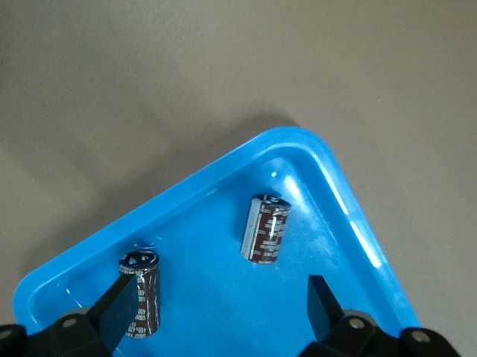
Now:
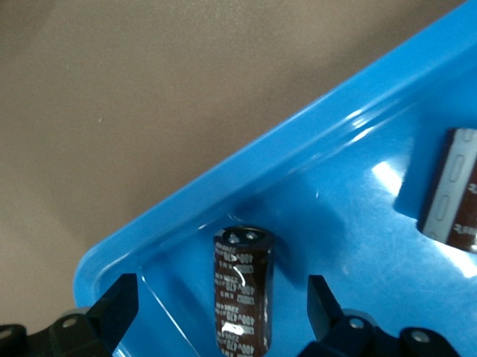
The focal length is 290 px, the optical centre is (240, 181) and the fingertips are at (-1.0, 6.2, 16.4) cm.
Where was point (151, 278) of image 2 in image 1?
[74, 289]
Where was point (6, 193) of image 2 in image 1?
out of view
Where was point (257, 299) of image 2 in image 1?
[147, 298]
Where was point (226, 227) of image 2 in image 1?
[128, 253]
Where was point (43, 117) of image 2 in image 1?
out of view
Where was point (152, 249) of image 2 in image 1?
[76, 269]
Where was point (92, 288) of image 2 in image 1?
[28, 301]
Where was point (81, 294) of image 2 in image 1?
[19, 307]
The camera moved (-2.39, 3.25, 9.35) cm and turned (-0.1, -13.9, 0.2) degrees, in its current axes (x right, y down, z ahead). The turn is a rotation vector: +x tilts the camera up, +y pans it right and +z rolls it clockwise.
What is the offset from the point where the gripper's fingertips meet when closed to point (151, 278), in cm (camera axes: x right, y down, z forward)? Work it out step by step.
Same point in image 1: (74, 289)
Lens distortion: small
Corrected for the turn = (74, 289) rotated by (0.1, 13.9, -0.2) degrees = (158, 278)
Shift in x = 158 - 151 = 7 px, too small to triangulate
Depth by eye ≈ 17.1 cm
Right of the camera = (x - centre x) × depth / focal length = (151 - 240) × 17.1 / 290 = -5.2 cm
Down from the camera = (y - centre y) × depth / focal length = (278 - 181) × 17.1 / 290 = 5.7 cm
Offset = (right, down, depth) - fingertips = (-5.2, 5.7, 17.1) - (-1.0, 6.2, 16.4) = (-4.2, -0.5, 0.7) cm
Between the fingers? maybe
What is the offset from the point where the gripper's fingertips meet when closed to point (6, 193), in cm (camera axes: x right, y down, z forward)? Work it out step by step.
Same point in image 1: out of view, so can't triangulate
Depth by eye ≈ 18.0 cm
Right of the camera ≈ -14.7 cm
Down from the camera ≈ 0.8 cm
Offset = (right, down, depth) - fingertips = (-14.7, 0.8, 18.0) - (-1.0, 6.2, 16.4) = (-13.7, -5.4, 1.6) cm
Between the fingers? no
